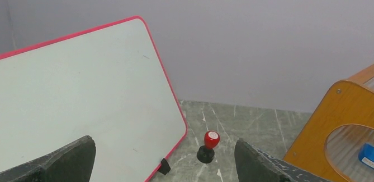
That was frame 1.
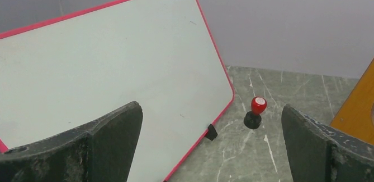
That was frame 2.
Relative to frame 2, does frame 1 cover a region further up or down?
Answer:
up
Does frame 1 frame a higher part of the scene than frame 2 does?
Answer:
yes
